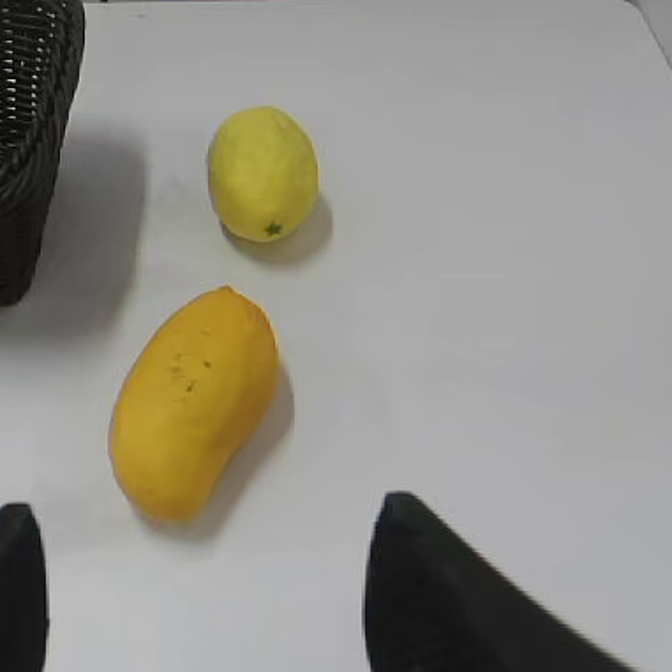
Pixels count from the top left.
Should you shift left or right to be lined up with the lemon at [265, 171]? right
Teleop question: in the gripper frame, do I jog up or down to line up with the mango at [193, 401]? down
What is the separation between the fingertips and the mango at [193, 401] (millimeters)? 243
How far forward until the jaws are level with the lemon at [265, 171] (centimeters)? 35.3
